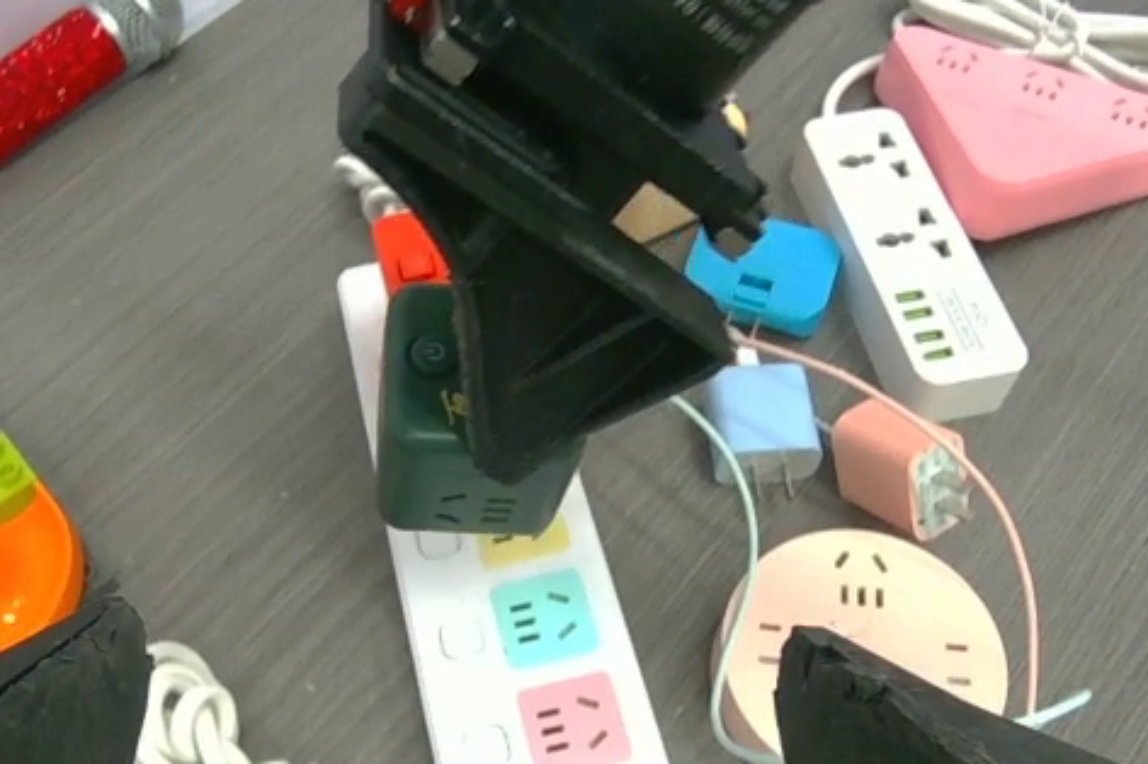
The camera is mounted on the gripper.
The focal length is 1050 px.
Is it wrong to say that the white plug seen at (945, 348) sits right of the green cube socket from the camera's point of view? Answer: No.
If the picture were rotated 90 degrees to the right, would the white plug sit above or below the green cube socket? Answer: Below.
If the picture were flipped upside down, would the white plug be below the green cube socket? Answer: Yes.
